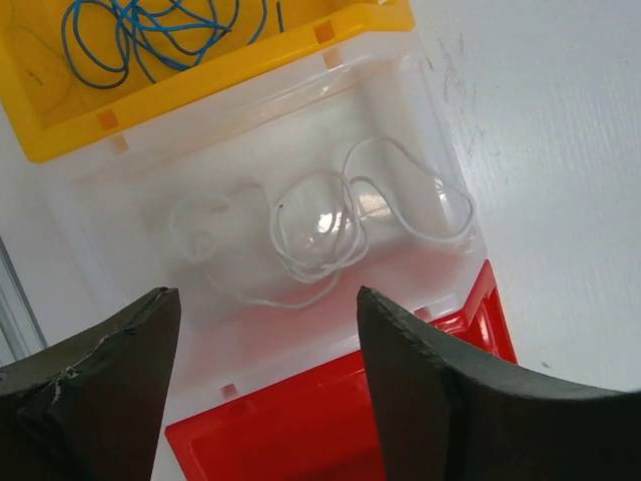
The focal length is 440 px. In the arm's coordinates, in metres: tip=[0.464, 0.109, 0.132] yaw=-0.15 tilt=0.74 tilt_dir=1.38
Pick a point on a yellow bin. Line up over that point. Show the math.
Yellow bin: pixel (23, 70)
Going straight down, the gripper lands at: (264, 251)
Error right in the image ≈ -0.094 m
Error up in the image ≈ 0.082 m
Image right, in the arm's axes = (cos(yaw), sin(yaw)) = (cos(-0.15), sin(-0.15)) = (0.989, -0.149)
Image up, in the arm's axes = (-sin(yaw), cos(yaw)) = (0.149, 0.989)
Move = error right × image right + error up × image up = -0.094 × (0.989, -0.149) + 0.082 × (0.149, 0.989) = (-0.081, 0.095) m
Goal = tip + move = (0.464, 0.109) + (-0.081, 0.095) = (0.383, 0.204) m
Distance to move = √((-0.081)² + 0.095²) = 0.125 m
Lined up to begin with (within 0.02 m)? 0.125 ≥ 0.02, so no
